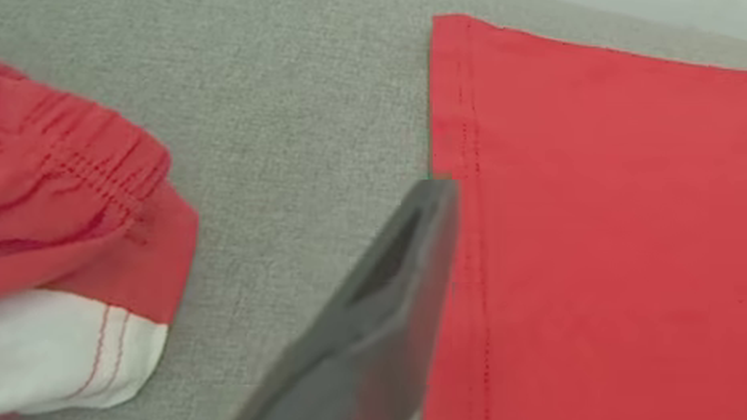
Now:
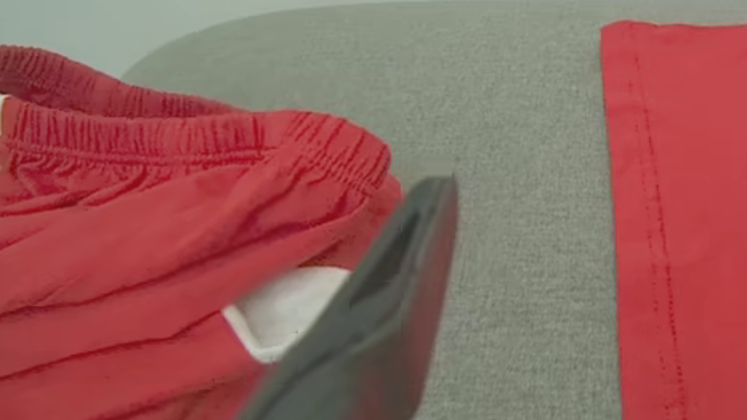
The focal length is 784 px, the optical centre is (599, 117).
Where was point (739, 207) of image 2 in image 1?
[569, 263]
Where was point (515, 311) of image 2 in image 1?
hidden
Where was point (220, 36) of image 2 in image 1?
out of view
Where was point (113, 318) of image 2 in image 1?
out of view
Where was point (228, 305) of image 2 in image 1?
out of view
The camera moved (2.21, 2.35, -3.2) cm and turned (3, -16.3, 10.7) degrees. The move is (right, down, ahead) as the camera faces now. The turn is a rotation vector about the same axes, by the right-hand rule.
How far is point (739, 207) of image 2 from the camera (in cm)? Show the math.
Match in image 1: (569, 263)
Lens distortion: small
Corrected for the turn = (569, 263) rotated by (-3, 16.3, -10.7) degrees = (829, 294)
Parallax in x = 829 - 739 = 90 px
Pixels from centre = 829 - 599 = 230 px
Depth = (focal length × move right - pixels from centre × move ahead) / parallax = (784 × 2.21 - 230 × (-3.2)) / 90 = (1732.64 - (-736)) / 90 = 2468.64 / 90 = 27.4 cm
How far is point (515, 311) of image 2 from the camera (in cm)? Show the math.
Match in image 1: hidden, so can't triangulate
Estimated depth ≈ 24.9 cm
